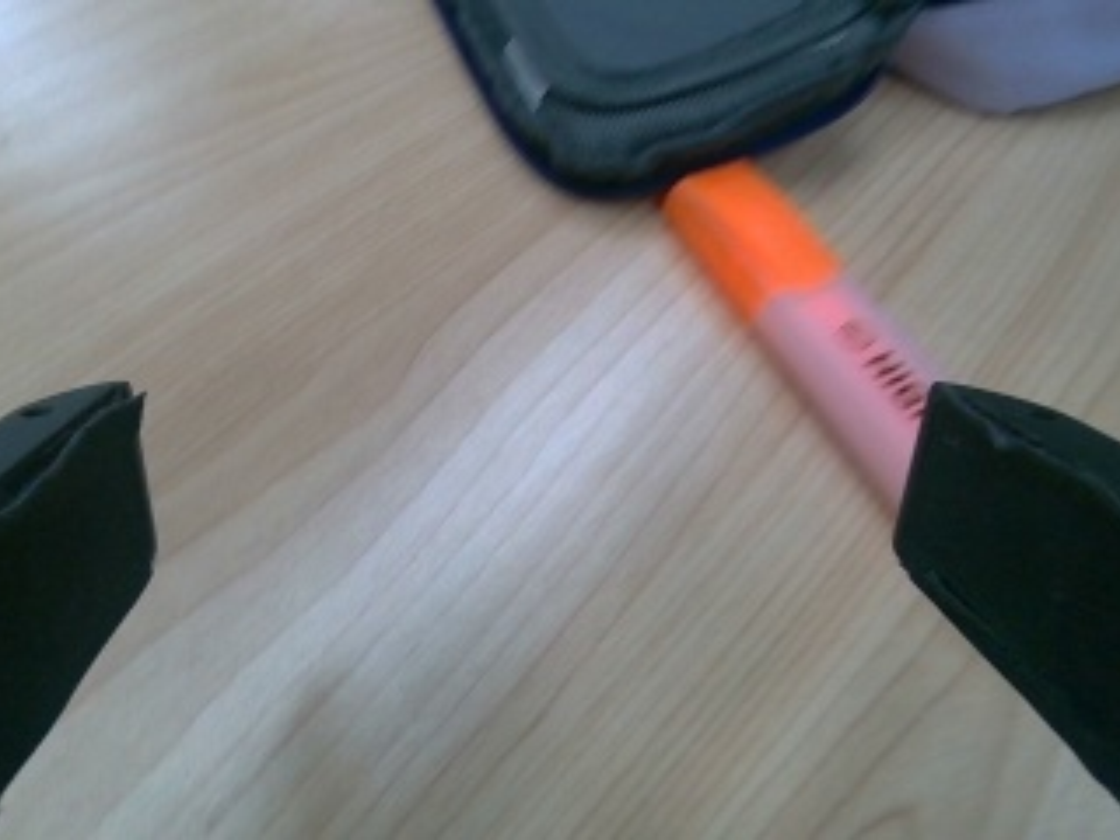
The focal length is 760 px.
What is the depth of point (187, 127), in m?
0.213
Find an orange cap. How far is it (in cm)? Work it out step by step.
Position in the image: (768, 257)
Opposite edges: (708, 268), (791, 203)
Apparent span = sqrt((791 - 708)^2 + (268 - 203)^2) = 105 px
Physical span: about 2.5 cm
Depth = focal length * physical span / apparent span = 760 * 2.5 / 105 = 18.1 cm
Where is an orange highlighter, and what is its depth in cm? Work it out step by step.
Position in the image: (859, 372)
Opposite edges: (775, 356), (858, 292)
Apparent span = sqrt((858 - 775)^2 + (356 - 292)^2) = 105 px
Physical span: about 2.3 cm
Depth = focal length * physical span / apparent span = 760 * 2.3 / 105 = 16.6 cm
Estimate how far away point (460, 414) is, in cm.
16.6
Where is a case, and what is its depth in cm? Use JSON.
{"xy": [652, 89], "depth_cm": 19.2}
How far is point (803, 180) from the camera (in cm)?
20.4
